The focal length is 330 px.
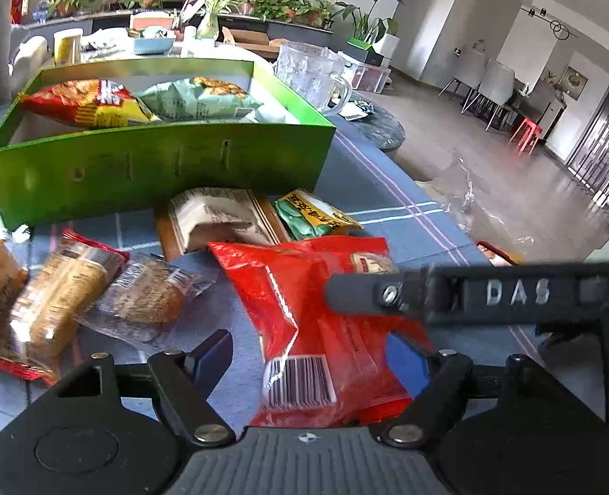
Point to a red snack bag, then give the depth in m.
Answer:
[308, 308], 0.142 m

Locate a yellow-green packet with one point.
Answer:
[312,216]

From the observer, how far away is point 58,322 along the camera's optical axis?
13.0cm

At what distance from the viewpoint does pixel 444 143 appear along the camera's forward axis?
8.088 feet

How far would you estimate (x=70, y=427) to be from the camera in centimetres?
5.0

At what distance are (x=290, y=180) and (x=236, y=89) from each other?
125mm

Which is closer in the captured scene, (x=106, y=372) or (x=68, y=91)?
(x=106, y=372)

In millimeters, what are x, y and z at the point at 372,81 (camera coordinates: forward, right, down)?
(2613, 594, -1465)

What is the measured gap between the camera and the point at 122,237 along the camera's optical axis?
207 millimetres

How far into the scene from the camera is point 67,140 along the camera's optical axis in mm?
163

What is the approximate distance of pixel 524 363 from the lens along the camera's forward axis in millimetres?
78

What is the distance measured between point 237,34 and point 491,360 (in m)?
2.554

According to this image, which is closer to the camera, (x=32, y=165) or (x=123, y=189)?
(x=32, y=165)

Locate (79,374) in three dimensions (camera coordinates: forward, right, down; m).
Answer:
(0.073, -0.064, 0.035)

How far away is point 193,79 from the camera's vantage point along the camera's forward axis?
1.017 ft

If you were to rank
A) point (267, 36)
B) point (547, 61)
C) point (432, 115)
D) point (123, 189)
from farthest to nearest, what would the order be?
1. point (547, 61)
2. point (432, 115)
3. point (267, 36)
4. point (123, 189)

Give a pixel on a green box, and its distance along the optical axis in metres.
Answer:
(153, 171), 0.214 metres

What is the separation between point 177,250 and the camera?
0.623ft

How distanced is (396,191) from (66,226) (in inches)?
12.66

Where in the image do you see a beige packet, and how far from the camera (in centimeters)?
(220,222), 20.3 centimeters

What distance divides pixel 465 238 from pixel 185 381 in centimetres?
32.7

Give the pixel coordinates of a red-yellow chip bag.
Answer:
(87, 105)

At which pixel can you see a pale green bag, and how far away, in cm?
(197,98), 29.1 cm
